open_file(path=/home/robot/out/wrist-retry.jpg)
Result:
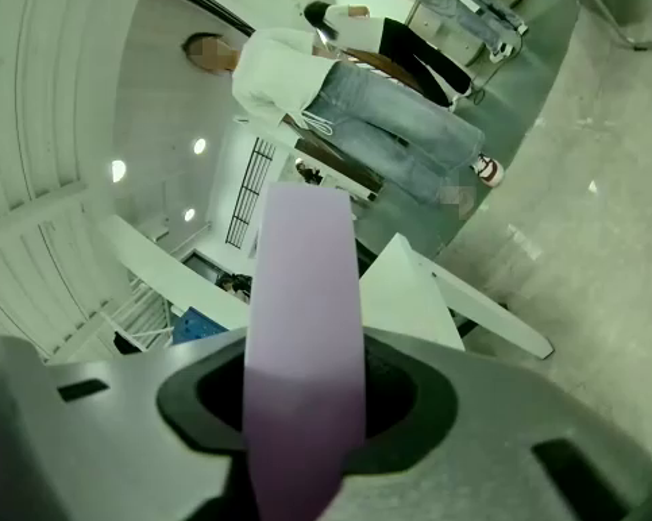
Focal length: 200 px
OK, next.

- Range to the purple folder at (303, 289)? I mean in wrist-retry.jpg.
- 9 centimeters.
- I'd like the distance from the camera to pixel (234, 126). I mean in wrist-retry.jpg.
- 566 centimeters.
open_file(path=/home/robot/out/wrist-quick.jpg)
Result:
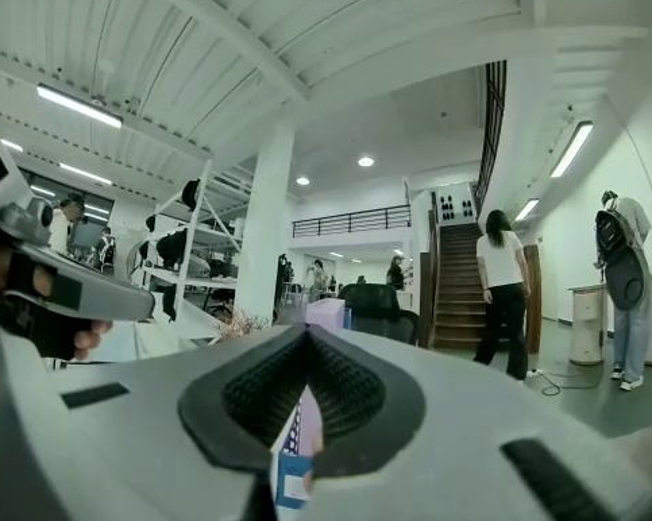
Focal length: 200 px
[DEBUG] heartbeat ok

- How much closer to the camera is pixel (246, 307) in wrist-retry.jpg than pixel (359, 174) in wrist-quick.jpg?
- 569 centimeters.
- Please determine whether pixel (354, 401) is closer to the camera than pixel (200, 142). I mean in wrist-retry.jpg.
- Yes.
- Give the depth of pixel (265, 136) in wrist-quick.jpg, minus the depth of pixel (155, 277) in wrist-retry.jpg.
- 42 centimeters.
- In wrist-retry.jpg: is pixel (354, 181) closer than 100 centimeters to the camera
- No.
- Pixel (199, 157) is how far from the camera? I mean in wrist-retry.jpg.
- 570 centimeters.
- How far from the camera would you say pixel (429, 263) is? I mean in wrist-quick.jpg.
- 259 centimeters.
